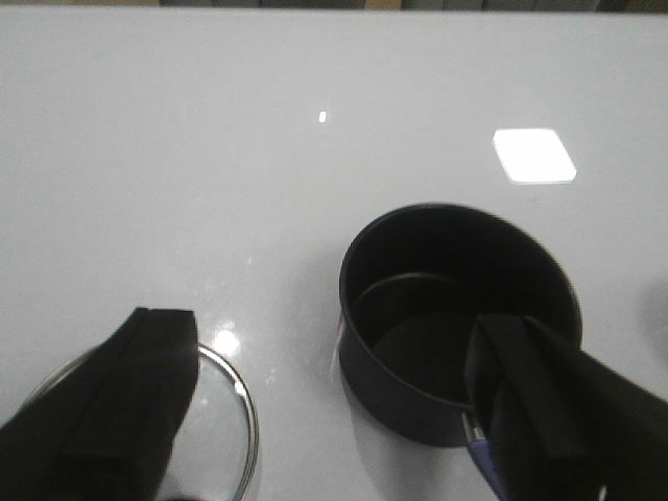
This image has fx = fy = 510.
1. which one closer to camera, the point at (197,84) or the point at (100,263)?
The point at (100,263).
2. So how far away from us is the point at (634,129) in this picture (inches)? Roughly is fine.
26 inches.
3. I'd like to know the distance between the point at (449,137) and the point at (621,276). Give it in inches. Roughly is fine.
9 inches.
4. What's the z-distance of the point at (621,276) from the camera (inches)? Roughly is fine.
20 inches.
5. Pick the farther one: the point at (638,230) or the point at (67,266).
The point at (638,230).
